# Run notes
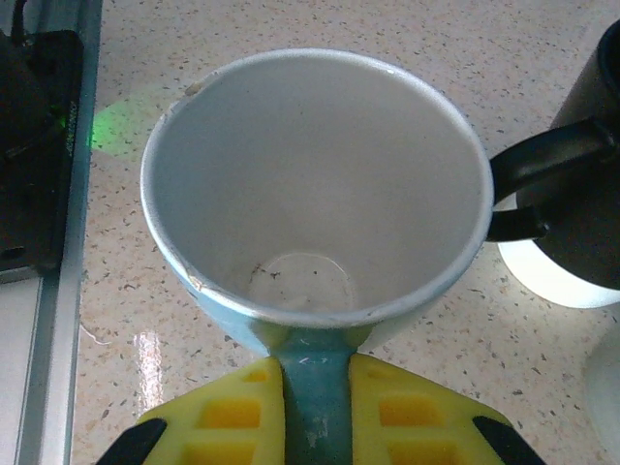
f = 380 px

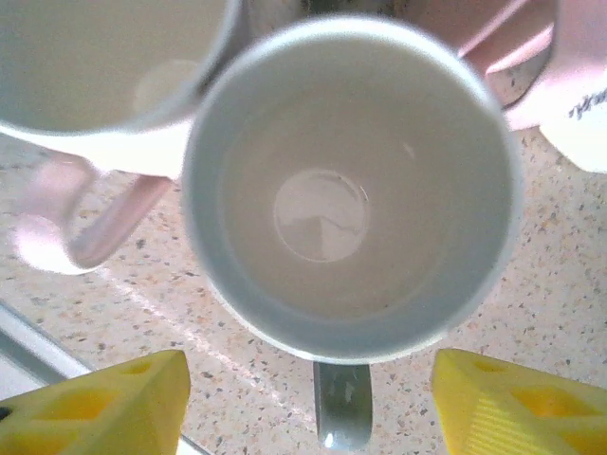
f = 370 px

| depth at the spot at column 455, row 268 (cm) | 9.4 |
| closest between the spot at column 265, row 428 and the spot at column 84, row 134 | spot at column 84, row 134 |
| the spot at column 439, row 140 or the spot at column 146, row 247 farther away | spot at column 146, row 247 |
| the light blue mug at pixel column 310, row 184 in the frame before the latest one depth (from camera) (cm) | 13.2 |
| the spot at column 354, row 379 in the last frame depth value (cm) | 10.0 |
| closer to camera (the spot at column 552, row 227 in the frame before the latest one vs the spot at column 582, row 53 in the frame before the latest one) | spot at column 552, row 227 in the frame before the latest one |
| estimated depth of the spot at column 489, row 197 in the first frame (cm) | 8.5 |
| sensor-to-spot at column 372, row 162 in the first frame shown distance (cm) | 11.9 |
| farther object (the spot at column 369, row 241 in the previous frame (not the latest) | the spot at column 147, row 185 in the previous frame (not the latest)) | spot at column 369, row 241 in the previous frame (not the latest) |
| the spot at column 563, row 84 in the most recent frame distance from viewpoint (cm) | 9.6 |
